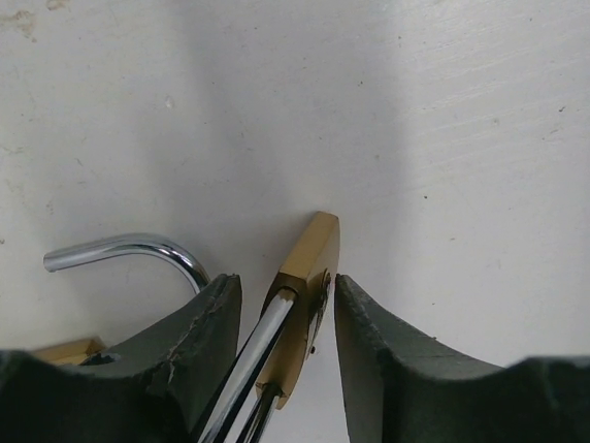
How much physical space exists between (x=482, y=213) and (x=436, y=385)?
0.130m

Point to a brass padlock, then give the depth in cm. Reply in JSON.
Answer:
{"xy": [307, 263], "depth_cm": 12.3}

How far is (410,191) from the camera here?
152mm

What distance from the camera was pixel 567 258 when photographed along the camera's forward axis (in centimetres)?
16.8

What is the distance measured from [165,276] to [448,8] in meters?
0.138

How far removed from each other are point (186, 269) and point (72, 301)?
0.054m

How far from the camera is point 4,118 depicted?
134 mm

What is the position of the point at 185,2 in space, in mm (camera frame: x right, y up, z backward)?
(-33, 65, -121)

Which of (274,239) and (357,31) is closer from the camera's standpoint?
(357,31)

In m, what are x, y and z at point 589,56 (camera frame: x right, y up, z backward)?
(0.095, 0.053, -0.133)

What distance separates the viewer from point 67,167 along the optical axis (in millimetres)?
142

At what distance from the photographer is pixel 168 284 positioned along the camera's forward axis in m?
0.166

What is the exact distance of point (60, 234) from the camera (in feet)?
0.505

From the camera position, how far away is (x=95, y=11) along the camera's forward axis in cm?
12.1

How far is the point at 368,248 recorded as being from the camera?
0.162m

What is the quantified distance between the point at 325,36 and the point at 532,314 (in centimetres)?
14.9

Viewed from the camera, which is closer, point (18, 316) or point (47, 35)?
point (47, 35)

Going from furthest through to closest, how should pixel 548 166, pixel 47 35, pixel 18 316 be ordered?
pixel 18 316 → pixel 548 166 → pixel 47 35
